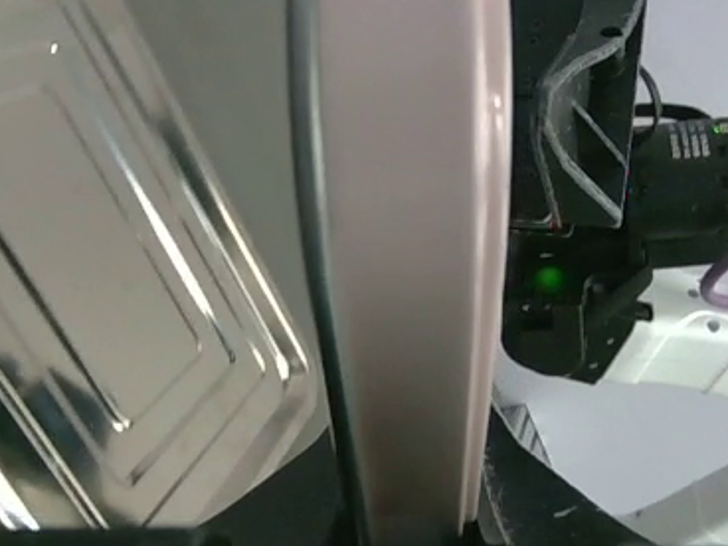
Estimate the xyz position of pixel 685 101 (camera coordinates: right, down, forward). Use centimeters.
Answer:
(33.5, -17.8, 78.6)

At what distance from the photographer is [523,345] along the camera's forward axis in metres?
0.405

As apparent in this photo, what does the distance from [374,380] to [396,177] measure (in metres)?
0.020

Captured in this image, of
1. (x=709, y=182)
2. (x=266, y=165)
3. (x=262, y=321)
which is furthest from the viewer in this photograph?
(x=266, y=165)

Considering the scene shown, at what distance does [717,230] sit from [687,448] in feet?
2.213

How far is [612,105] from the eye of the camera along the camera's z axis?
287 mm

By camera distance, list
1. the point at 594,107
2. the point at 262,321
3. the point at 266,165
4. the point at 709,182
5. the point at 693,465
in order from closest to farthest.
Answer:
the point at 594,107, the point at 709,182, the point at 262,321, the point at 266,165, the point at 693,465

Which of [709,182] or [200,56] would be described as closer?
[709,182]

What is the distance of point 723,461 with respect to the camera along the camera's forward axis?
0.937m

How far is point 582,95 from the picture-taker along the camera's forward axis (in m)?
0.271

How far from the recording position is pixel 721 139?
355mm

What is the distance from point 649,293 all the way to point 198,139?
0.315m

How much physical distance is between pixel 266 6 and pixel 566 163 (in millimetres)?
503

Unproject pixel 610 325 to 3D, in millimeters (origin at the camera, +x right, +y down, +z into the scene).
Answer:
(131, 28, 402)

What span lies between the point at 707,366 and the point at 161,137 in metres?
0.360

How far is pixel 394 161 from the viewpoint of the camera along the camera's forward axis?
0.201 feet

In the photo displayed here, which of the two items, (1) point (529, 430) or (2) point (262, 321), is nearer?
(2) point (262, 321)

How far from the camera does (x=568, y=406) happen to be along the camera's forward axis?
972 millimetres

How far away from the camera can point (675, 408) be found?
36.69 inches

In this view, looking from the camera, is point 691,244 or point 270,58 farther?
point 270,58

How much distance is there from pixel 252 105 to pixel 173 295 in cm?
20.4

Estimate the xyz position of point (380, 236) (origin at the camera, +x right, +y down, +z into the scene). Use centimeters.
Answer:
(0.1, -0.3, 6.4)

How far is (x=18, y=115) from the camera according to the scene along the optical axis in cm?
41.1
